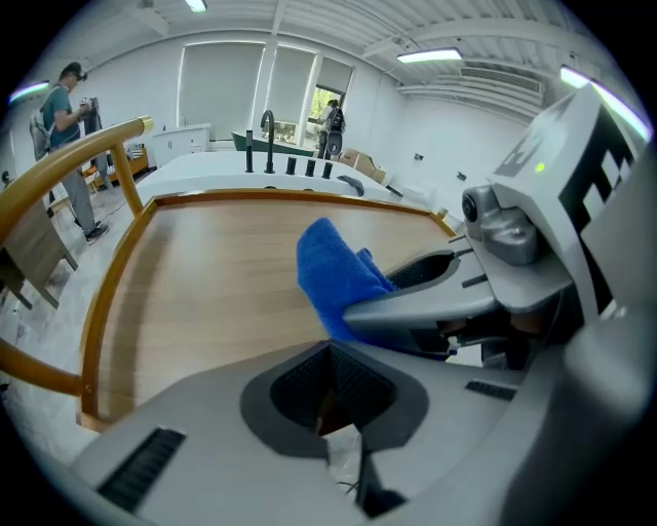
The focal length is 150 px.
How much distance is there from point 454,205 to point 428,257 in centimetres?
349.6

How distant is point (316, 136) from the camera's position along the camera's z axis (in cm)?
297.6

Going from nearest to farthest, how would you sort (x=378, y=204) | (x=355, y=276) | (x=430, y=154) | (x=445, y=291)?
1. (x=445, y=291)
2. (x=355, y=276)
3. (x=378, y=204)
4. (x=430, y=154)

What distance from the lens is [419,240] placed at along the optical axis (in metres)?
0.282

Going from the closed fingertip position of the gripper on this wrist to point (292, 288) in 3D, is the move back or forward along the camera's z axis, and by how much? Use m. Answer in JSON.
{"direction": "forward", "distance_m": 0.037}

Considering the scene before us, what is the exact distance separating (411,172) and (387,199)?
9.858ft

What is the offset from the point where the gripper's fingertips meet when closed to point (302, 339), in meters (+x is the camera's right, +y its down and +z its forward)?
(-0.028, 0.008, 0.008)

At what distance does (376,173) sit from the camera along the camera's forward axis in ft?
9.186

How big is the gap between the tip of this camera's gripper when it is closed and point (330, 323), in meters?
0.014

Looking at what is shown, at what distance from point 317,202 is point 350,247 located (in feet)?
0.376

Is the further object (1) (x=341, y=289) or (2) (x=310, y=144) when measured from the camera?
(2) (x=310, y=144)

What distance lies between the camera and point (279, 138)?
2.801 metres

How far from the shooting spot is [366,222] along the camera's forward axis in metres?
0.269

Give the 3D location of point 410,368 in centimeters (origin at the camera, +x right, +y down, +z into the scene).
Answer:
(4.0, 5.1, 6.2)

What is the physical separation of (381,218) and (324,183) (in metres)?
0.619

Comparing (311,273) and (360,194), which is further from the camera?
(360,194)

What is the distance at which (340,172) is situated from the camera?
100.7 centimetres

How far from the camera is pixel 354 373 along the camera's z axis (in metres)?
0.077

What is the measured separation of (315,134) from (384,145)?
180.3 cm

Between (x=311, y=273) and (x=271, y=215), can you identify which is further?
(x=271, y=215)

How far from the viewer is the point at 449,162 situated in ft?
7.512

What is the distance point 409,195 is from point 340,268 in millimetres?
3276

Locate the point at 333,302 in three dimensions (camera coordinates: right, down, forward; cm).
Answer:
(0.4, 2.9, 11.5)

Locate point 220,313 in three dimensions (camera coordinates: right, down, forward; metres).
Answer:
(-0.090, 0.041, 0.112)

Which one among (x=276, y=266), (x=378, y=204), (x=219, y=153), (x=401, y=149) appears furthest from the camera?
(x=401, y=149)

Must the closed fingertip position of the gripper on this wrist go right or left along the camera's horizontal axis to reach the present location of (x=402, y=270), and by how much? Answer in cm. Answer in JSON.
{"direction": "right", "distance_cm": 5.7}

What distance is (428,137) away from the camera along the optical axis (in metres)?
2.467
